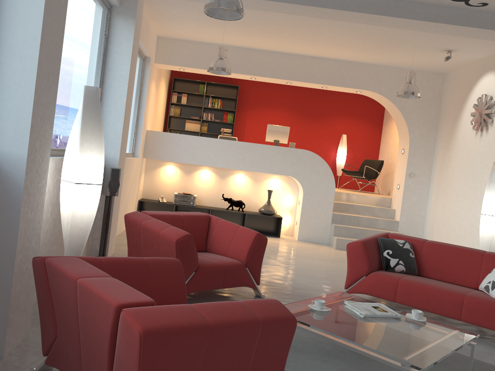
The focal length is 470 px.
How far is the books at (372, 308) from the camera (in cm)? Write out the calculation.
Edges: (347, 308), (396, 312)
True size ~ 39.5 cm
Size in the image = sqrt((396 - 347)**2 + (312 - 308)**2) = 49 px
Distance = focal length * true size / size in the image = 470 * 39.5 / 49 = 378.9 cm
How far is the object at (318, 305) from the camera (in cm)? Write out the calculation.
Edges: (308, 306), (331, 308)
True size ~ 17.6 cm
Size in the image = sqrt((331 - 308)**2 + (308 - 306)**2) = 23 px
Distance = focal length * true size / size in the image = 470 * 17.6 / 23 = 359.7 cm
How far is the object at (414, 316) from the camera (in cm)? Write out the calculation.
Edges: (405, 315), (426, 319)
True size ~ 16.9 cm
Size in the image = sqrt((426 - 405)**2 + (319 - 315)**2) = 21 px
Distance = focal length * true size / size in the image = 470 * 16.9 / 21 = 378.2 cm
